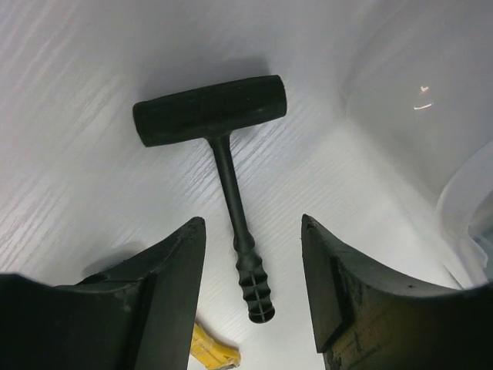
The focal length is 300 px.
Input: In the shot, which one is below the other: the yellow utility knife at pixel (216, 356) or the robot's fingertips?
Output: the yellow utility knife at pixel (216, 356)
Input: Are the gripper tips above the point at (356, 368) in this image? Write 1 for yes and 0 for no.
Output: 1
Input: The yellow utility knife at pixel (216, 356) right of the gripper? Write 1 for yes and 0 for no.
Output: 0
